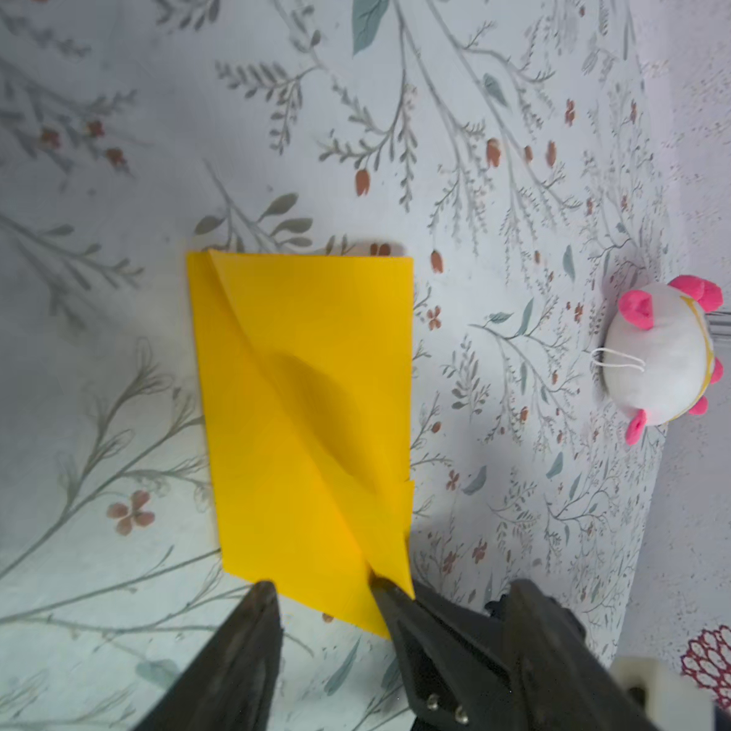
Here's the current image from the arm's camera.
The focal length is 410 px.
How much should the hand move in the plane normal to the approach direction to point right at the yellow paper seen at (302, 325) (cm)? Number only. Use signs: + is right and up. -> [-3.3, 3.2]
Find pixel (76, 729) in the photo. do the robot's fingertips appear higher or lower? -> higher
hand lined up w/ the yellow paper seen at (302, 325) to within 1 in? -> no
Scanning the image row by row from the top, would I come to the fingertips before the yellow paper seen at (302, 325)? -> no
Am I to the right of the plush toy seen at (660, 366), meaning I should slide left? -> no
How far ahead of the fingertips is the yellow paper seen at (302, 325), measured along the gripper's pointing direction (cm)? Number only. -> 8.2
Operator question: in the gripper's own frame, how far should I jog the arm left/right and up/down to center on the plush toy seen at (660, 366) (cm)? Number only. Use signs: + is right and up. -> [22.6, -6.8]
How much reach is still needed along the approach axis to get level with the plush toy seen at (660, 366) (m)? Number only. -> 0.248
